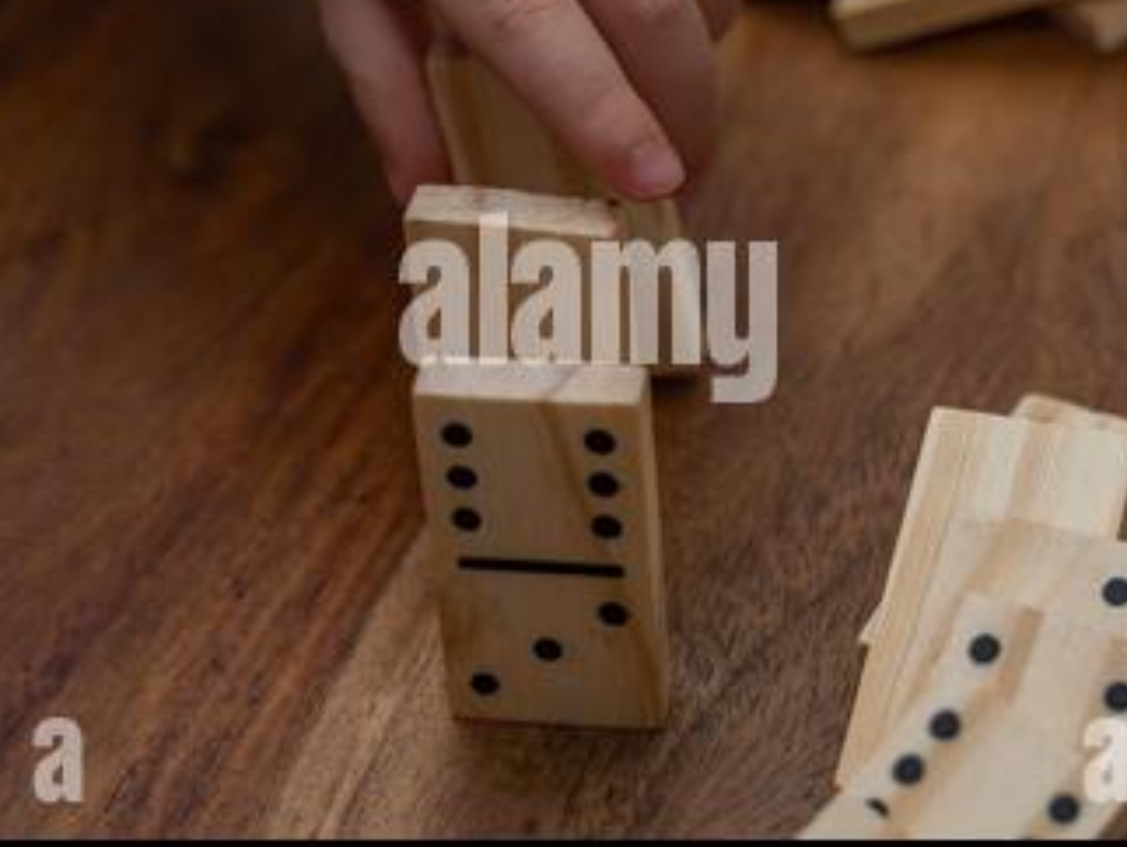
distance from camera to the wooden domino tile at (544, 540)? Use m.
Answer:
0.522 meters
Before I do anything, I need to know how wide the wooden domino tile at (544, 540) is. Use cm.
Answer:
3.2 centimeters
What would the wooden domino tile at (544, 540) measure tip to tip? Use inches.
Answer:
2.1 inches
